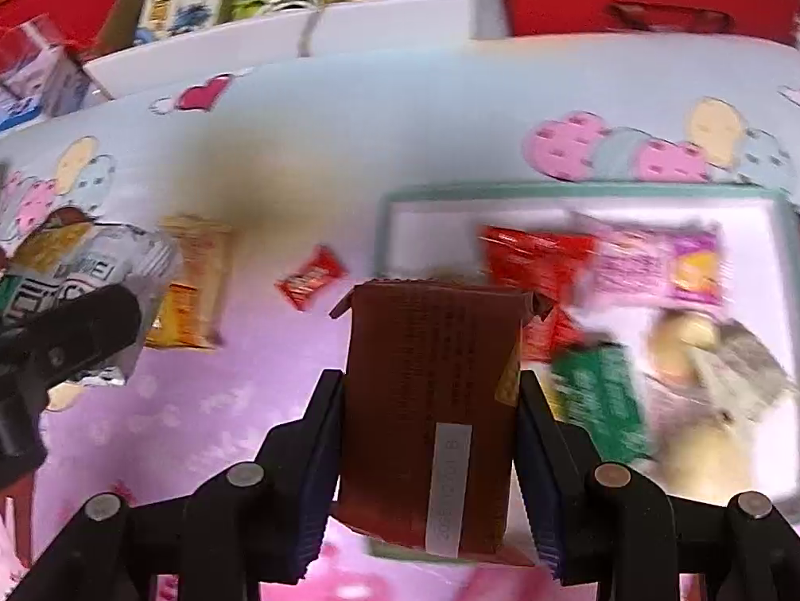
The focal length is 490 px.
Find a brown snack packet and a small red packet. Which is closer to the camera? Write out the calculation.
Brown snack packet: pixel (434, 410), depth ≈ 10.4 cm
Small red packet: pixel (311, 279), depth ≈ 32.8 cm
Comparison: 10.4 < 32.8
Closer to the camera: brown snack packet
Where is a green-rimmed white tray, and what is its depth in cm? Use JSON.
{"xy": [406, 211], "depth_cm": 33.3}
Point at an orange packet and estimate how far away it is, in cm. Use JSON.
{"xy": [192, 282], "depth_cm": 30.7}
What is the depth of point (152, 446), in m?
0.29
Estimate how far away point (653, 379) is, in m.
0.27
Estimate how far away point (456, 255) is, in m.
0.32
